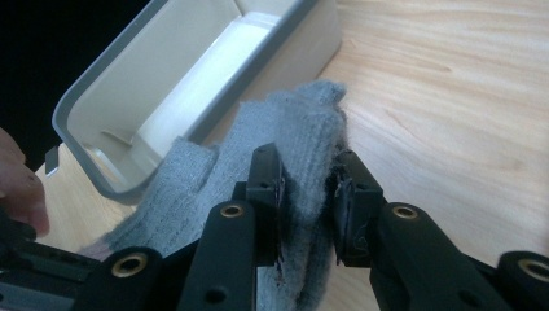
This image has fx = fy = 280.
What distance separates the spot at 197,167 from the camera (inches)? Leave out the unit. 5.2
In three-dimensional space, how far apart are the spot at 140,52 and the spot at 497,21 (inches)? Leave out the unit. 14.0
What's the length of the vector from the spot at 333,25 to the spot at 491,252 (inches)? Leave out the unit. 8.4
Of the spot at 333,25 and the spot at 491,252, which is a longer way from the camera? spot at 333,25
